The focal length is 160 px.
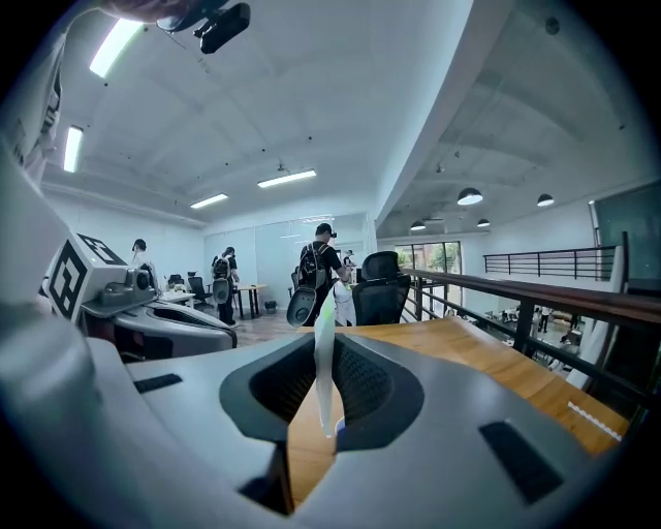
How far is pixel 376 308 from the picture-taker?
1071mm

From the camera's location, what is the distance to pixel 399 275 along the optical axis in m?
1.07

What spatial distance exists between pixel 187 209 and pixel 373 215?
5.51 m

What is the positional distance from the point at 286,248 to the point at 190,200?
391.9 cm

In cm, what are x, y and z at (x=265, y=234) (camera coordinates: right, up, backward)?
(-175.3, 74.5, -408.9)

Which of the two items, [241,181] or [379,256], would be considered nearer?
[379,256]

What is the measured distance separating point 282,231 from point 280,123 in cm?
252.2

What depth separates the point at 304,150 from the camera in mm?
2967

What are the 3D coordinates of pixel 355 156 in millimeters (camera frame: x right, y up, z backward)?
(609, 2429, -3202)

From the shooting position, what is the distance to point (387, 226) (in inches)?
230.51

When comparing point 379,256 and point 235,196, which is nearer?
point 379,256

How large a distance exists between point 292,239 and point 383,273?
10.775 feet

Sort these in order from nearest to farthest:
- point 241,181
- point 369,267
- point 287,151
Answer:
point 369,267 → point 287,151 → point 241,181

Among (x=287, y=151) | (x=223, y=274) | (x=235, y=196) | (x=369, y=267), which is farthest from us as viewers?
(x=235, y=196)

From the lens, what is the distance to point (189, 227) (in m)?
4.05

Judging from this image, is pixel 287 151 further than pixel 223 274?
Yes

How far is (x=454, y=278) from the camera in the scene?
971 millimetres

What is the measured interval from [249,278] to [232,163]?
3030 mm

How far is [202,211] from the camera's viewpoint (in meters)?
4.26

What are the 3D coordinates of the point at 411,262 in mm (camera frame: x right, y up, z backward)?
(3397, -80, -6021)

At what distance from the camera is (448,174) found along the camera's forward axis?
3413 mm

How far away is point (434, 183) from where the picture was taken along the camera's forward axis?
13.005 feet

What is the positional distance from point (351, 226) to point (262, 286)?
2.67 metres
